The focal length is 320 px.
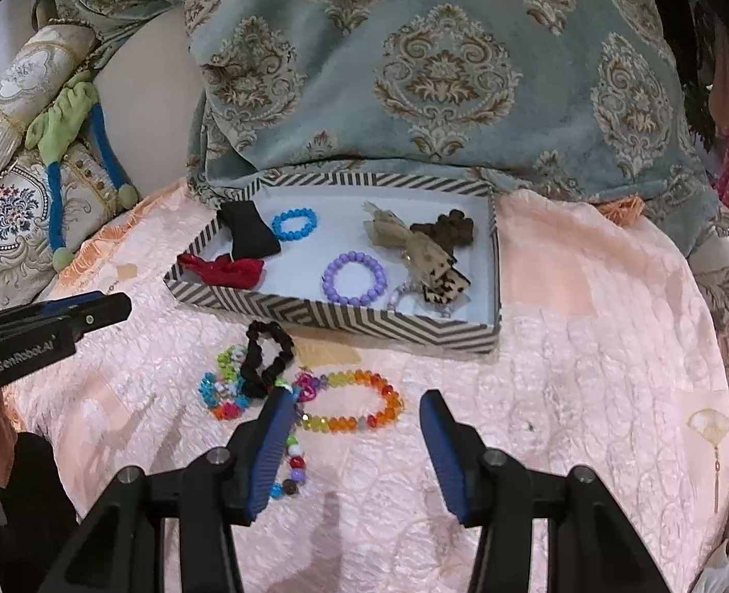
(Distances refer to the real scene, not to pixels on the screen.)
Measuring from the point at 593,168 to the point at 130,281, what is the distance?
70.1 cm

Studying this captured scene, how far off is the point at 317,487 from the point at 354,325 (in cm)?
12.5

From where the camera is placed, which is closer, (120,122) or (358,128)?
(358,128)

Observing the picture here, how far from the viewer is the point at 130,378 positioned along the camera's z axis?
23.5 centimetres

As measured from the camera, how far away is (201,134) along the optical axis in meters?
0.479

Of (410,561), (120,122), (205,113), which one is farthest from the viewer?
(120,122)

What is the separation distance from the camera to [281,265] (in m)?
0.330

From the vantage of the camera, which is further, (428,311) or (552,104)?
(552,104)

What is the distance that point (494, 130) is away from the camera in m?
0.360

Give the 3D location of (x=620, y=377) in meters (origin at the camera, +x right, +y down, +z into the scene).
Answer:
(0.207, 0.061, 0.184)

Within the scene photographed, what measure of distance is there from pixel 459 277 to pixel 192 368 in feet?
0.808

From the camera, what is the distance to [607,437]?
0.503 feet

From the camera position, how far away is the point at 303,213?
1.291 feet

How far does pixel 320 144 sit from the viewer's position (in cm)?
42.1

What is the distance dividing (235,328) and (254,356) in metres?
0.059

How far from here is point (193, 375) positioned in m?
0.236

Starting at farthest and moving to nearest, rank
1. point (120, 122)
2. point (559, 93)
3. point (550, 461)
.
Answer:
point (120, 122) > point (559, 93) > point (550, 461)

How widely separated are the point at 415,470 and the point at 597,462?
0.417ft

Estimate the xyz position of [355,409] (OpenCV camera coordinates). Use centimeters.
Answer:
(-0.6, 7.7, 20.5)

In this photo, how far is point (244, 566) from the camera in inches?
4.79

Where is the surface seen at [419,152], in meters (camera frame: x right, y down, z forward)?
(0.076, -0.199, 0.399)

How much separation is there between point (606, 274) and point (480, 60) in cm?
32.3
